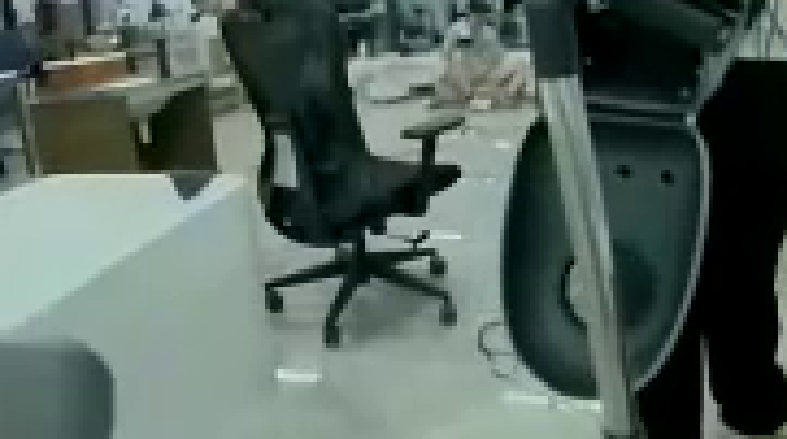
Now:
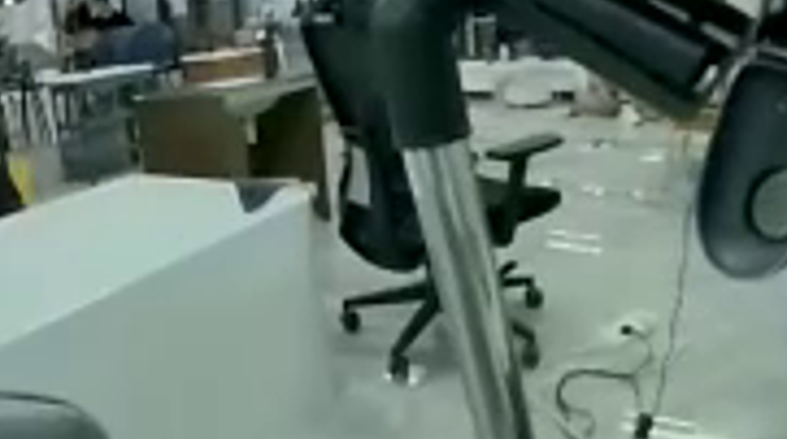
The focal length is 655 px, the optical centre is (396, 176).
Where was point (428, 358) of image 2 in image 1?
[356, 326]
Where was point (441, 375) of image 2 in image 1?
[371, 340]
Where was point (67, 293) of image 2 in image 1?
[52, 279]
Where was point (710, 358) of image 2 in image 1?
hidden
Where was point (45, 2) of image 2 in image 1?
out of view
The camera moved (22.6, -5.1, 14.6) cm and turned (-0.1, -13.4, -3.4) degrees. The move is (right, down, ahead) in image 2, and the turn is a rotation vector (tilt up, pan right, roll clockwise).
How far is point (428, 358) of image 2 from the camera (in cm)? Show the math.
Match in image 1: (356, 326)
Lens distortion: small
Without the rotation = (356, 326) rotated by (0.1, 13.4, 3.4) degrees = (501, 328)
Shift in x = 501 - 428 = 73 px
Pixels from centre = 501 - 396 = 105 px
Depth = (focal length * move right - pixels from centre * move ahead) / shift = (655 * 22.6 - 105 * 14.6) / 73 = (14803 - 1533) / 73 = 13270 / 73 = 181.8 cm
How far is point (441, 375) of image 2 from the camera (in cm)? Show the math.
Match in image 1: (371, 340)
Lens distortion: small
Without the rotation = (371, 340) rotated by (0.1, 13.4, 3.4) degrees = (516, 344)
Shift in x = 516 - 441 = 75 px
Pixels from centre = 516 - 396 = 120 px
Depth = (focal length * move right - pixels from centre * move ahead) / shift = (655 * 22.6 - 120 * 14.6) / 75 = (14803 - 1752) / 75 = 13051 / 75 = 174.0 cm
